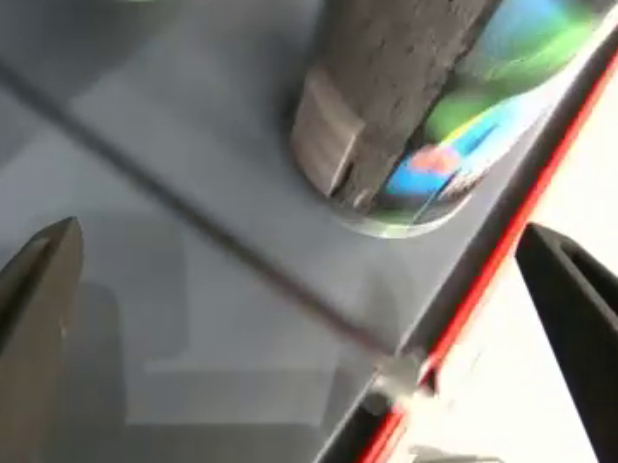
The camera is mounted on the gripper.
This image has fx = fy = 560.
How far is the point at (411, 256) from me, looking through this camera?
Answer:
7 inches from the camera.
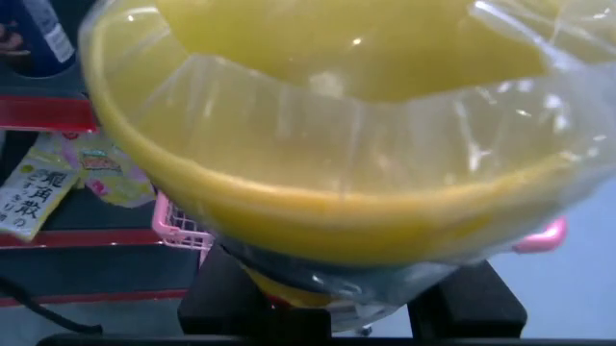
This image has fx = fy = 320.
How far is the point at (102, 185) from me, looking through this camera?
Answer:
26 inches from the camera.
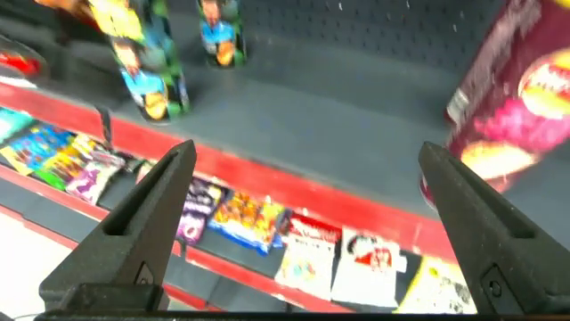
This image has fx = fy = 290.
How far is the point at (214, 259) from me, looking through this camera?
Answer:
27 inches from the camera.
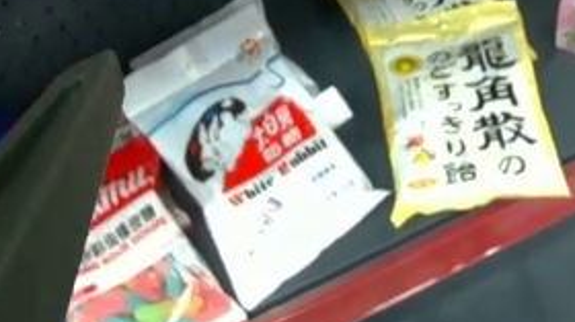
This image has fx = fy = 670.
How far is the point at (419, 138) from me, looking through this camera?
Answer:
21 inches from the camera.
